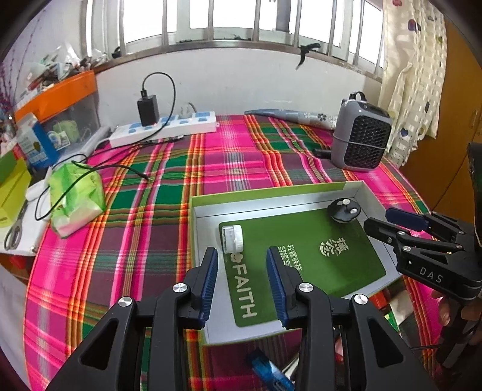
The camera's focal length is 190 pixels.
Prompt: More than 1 cm wide: is that true of the white capped bottle seen at (232, 238)?
Response: Yes

Prompt: farther from camera: the white capped bottle seen at (232, 238) or the shallow tray seen at (198, 207)?
Response: The shallow tray

